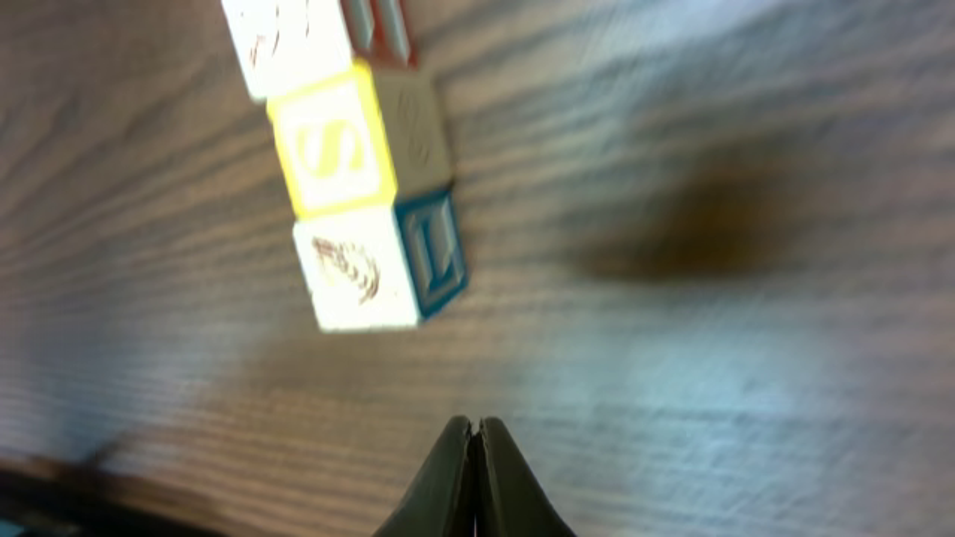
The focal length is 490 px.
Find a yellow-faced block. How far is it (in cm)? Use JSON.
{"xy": [360, 132], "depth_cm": 10.6}
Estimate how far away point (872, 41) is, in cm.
9.2
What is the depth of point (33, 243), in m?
0.22
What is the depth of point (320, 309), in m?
0.12
